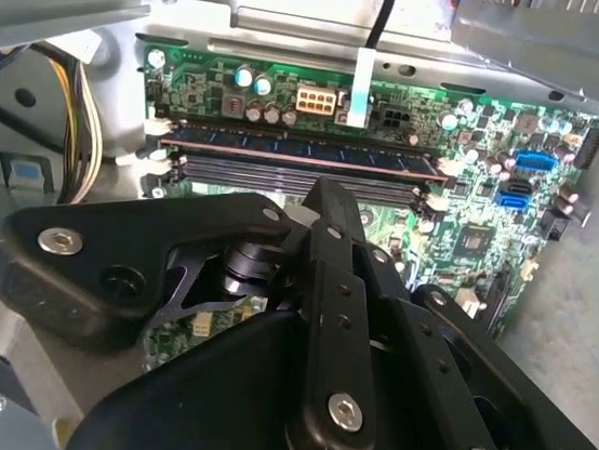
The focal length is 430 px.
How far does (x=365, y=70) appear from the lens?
0.20 metres

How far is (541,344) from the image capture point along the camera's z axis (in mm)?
264

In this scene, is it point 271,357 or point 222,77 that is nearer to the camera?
point 271,357

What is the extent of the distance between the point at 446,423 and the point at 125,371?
0.05 meters

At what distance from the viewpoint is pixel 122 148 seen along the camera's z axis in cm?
23.9

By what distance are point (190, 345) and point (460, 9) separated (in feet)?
0.86

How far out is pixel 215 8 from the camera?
19.9 centimetres

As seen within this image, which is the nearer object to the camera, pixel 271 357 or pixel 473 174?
pixel 271 357

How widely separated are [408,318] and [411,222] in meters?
0.17

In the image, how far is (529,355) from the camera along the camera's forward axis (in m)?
0.28

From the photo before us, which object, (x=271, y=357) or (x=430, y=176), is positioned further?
(x=430, y=176)

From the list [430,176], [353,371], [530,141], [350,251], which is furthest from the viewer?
[530,141]

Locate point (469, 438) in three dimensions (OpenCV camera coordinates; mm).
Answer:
(27, 34, 67)

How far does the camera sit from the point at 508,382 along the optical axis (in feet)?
0.30

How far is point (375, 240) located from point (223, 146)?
0.372 feet

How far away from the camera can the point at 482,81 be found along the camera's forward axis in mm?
222

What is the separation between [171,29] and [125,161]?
0.07 metres

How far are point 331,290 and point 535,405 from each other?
0.05 metres

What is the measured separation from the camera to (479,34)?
179 millimetres

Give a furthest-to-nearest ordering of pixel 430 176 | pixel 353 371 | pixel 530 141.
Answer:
pixel 530 141 → pixel 430 176 → pixel 353 371

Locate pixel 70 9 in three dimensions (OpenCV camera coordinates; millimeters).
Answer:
(-72, -68, 135)

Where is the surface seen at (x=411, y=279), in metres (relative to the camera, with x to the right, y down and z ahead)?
(0.071, 0.035, 0.269)

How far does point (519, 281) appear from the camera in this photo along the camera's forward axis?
277mm
